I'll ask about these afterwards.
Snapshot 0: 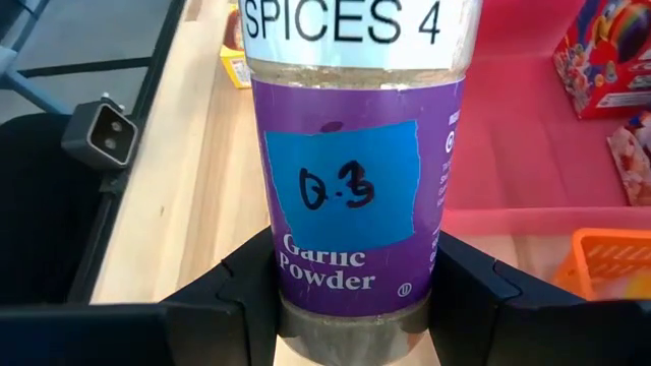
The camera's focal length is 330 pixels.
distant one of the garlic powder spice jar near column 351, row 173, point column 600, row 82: Point column 600, row 82.
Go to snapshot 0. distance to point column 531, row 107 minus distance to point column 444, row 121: 21.3 cm.
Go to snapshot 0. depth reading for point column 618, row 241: 17.3 cm.
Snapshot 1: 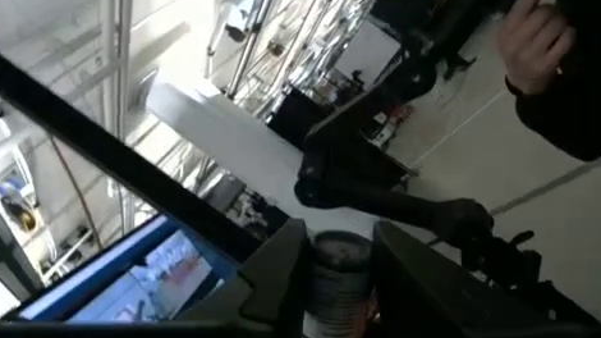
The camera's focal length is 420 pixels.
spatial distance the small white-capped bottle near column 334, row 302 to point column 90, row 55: 330.4 cm.
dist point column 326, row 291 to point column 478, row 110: 428.2 cm.
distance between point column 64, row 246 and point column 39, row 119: 374.0 cm.
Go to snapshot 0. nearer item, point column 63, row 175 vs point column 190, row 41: Point column 63, row 175.
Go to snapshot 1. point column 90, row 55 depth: 291.8 cm.
